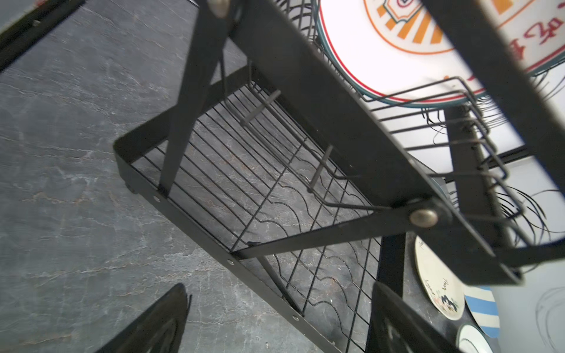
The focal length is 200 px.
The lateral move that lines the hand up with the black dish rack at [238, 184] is 6.2 cm left.
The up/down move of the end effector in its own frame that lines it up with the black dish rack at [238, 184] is 5.8 cm down.
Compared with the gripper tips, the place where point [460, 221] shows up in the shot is higher.
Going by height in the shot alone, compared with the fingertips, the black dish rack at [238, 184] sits higher.
